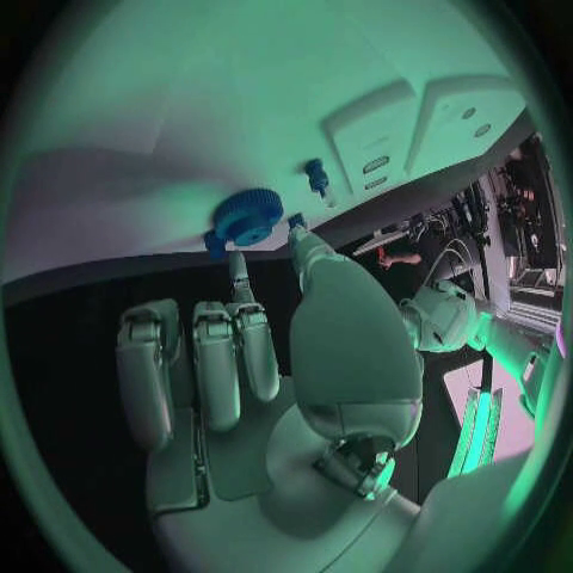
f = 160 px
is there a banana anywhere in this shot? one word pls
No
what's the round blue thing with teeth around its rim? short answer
a gear
Depth-wise, which is further back, point column 225, row 149 or point column 197, row 196?
Point column 197, row 196.
From where this photo was taken, how far away is the gear at pixel column 248, row 216?
11.7 centimetres.
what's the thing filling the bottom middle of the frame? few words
a robot hand
Would you say point column 198, row 191 or point column 202, row 149 is farther from the camera?
Point column 198, row 191.
